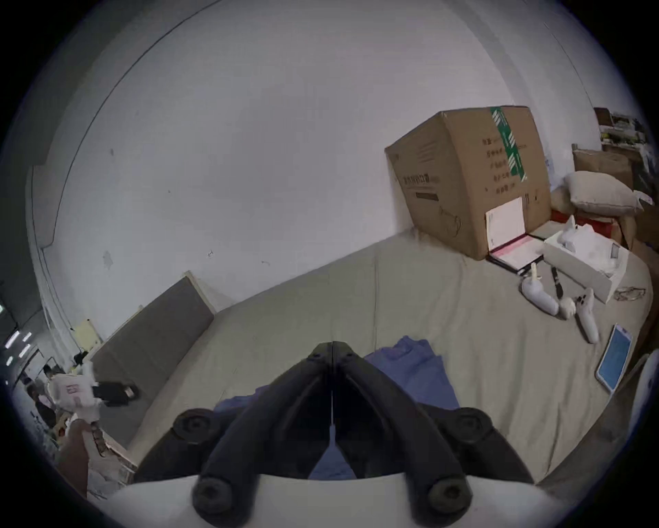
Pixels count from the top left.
Distance of the spot at pixel (360, 390) from camera < 2 inches?
No.
the spot at pixel (390, 162) or the spot at pixel (367, 284) nearer to camera
The spot at pixel (367, 284).
The spot at pixel (258, 334) further away than the spot at pixel (418, 206)?
No.
which of the spot at pixel (197, 300) and the spot at pixel (279, 311) does the camera see from farther away
The spot at pixel (197, 300).
Any idea how far the spot at pixel (360, 390) is from the spot at pixel (418, 206)? I need it in inches.
40.2 inches.
